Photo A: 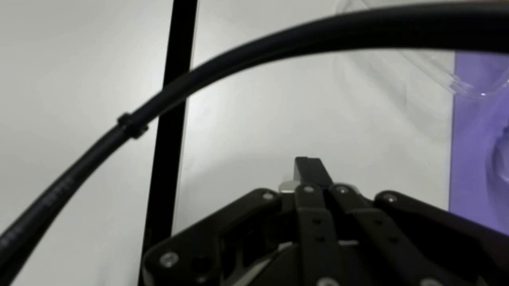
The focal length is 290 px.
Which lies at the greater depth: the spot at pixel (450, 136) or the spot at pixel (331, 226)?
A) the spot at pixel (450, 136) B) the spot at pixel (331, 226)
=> A)
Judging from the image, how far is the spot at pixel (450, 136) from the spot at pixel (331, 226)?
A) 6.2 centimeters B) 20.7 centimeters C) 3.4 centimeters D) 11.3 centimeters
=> B)
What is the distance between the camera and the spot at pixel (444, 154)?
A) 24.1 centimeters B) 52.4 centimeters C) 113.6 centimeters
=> A)
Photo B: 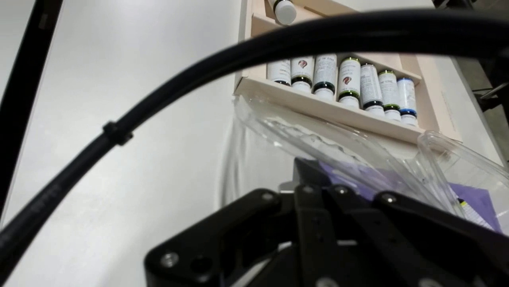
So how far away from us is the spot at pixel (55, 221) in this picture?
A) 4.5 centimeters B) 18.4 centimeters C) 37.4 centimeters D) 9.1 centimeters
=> B)
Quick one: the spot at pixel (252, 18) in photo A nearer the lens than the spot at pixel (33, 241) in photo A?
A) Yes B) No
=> B)
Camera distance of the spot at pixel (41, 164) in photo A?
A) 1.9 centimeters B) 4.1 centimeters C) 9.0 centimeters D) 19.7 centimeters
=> D)
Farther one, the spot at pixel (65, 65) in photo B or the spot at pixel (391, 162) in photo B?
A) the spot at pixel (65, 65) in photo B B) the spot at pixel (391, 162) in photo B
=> B)
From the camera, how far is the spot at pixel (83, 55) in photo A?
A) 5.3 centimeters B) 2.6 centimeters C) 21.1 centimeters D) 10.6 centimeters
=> C)
